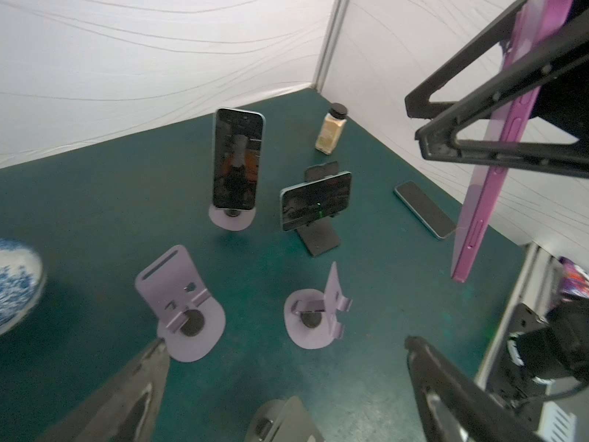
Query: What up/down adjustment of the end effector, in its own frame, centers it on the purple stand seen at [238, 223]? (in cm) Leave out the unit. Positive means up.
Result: -13.3
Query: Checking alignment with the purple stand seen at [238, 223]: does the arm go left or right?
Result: left
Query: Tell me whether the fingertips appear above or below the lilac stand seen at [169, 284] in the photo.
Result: below
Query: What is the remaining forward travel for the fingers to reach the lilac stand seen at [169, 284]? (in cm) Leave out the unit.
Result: 15.3
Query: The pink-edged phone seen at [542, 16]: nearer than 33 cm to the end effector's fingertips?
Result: yes
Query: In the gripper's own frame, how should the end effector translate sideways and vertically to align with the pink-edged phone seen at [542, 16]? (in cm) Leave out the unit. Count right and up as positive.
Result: 10.2, 10.9
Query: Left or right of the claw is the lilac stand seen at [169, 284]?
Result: left
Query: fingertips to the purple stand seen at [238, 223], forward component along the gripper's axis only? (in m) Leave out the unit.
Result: 0.336
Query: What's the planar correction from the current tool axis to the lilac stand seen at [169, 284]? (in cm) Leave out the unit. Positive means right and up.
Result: -12.7, -10.3
